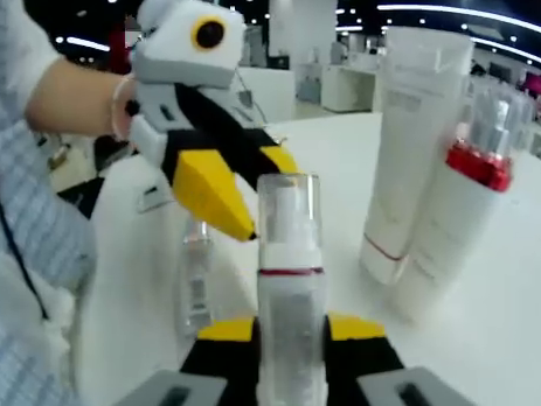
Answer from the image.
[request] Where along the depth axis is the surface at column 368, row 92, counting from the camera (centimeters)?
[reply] About 312.1 cm from the camera.
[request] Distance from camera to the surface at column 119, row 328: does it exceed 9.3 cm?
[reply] yes
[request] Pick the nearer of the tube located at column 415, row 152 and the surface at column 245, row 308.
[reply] It looks like the tube located at column 415, row 152 is nearer.
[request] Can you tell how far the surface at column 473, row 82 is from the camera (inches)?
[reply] Somewhere near 2.9 in.
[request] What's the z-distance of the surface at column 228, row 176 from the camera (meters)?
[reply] Its depth is about 0.112 m.
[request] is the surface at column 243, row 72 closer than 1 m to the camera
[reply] no
